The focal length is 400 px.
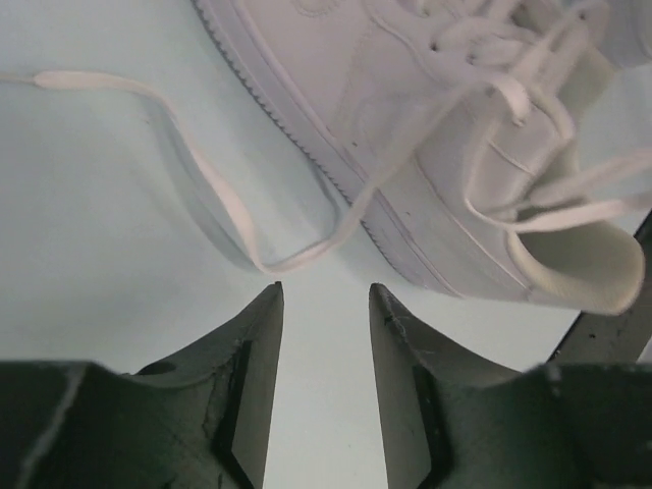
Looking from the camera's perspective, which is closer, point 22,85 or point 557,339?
point 22,85

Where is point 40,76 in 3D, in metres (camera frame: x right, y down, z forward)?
(-0.112, -0.066, 0.153)

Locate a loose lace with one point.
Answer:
[219, 195]

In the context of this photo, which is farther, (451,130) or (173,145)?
(173,145)

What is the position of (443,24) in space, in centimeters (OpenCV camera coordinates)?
(4.1, -8.0, 14.1)

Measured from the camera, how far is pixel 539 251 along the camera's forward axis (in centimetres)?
21.4

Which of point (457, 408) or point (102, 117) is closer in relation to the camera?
point (457, 408)

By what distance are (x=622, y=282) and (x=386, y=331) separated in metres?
0.143

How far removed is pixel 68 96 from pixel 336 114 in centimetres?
10.9

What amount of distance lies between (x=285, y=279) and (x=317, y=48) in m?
0.113

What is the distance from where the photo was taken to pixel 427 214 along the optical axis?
6.99 inches

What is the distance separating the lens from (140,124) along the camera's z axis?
172 mm

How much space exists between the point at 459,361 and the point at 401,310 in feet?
0.129

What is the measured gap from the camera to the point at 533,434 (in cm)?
3.8

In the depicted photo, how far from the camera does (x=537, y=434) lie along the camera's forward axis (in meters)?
0.037

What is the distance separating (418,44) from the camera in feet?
0.475

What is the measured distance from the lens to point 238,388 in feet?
0.253

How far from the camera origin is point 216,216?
192 mm
